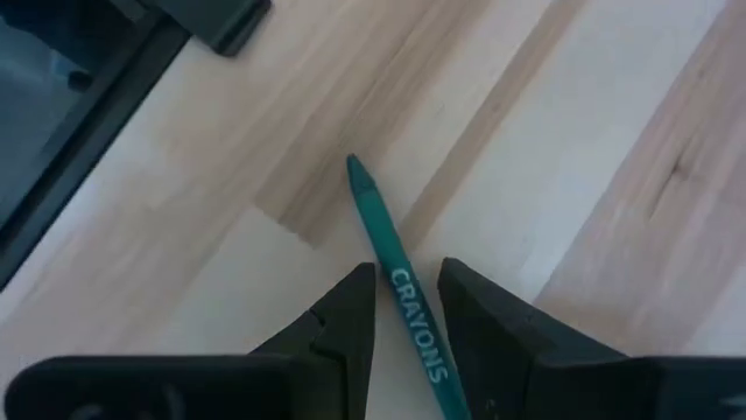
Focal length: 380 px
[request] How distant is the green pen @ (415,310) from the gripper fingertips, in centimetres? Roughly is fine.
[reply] The Euclidean distance from the gripper fingertips to the green pen @ (415,310) is 1 cm.
